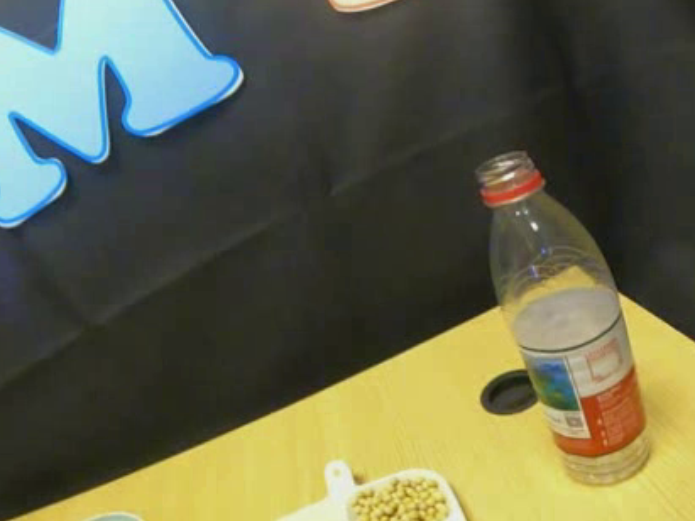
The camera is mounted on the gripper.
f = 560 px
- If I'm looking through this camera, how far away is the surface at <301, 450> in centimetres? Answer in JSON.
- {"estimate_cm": 44.1}
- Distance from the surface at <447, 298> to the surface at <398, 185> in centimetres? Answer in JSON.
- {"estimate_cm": 15.4}
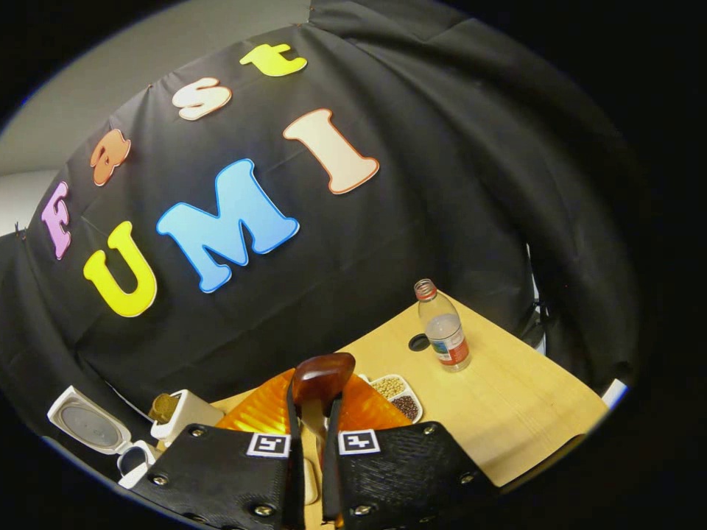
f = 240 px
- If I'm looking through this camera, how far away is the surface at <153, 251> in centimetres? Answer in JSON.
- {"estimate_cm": 50.1}
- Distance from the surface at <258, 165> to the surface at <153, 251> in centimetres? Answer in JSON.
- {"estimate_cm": 41.4}
